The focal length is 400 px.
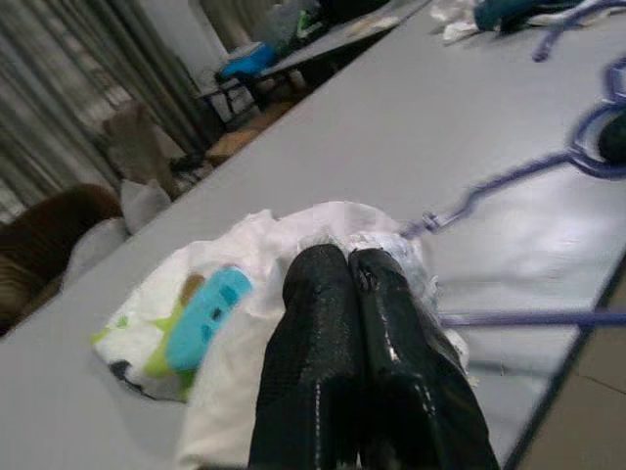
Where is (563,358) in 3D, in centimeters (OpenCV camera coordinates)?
(13.0, 6.6, 20.6)

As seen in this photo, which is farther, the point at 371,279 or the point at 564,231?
the point at 564,231

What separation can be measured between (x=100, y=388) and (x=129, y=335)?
7.1 centimetres

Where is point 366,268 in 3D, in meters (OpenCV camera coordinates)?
(0.010, 0.007, 0.083)

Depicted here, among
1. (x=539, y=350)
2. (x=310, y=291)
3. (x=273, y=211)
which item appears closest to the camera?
(x=310, y=291)

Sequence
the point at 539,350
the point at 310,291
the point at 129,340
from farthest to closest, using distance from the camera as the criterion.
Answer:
the point at 129,340 > the point at 539,350 > the point at 310,291

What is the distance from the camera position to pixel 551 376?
0.663ft

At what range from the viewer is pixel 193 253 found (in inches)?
17.19

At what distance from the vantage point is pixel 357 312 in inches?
2.83

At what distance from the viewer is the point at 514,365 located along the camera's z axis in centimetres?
21.3

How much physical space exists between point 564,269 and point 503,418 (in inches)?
4.07

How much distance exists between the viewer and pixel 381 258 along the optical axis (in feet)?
0.286

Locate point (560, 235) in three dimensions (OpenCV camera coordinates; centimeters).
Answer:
(16.3, 0.1, 26.2)

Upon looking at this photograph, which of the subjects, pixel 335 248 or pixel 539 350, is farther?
pixel 539 350

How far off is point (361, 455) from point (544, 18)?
63.0 centimetres

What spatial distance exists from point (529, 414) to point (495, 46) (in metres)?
0.533

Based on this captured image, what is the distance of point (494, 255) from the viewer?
0.276 m

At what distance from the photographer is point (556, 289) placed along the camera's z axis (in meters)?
0.236

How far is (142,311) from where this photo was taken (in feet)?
1.280

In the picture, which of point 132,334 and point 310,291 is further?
point 132,334

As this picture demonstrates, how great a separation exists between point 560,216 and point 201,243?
35.4 cm

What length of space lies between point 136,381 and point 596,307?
1.078 feet

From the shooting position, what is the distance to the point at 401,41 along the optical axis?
32.34 inches
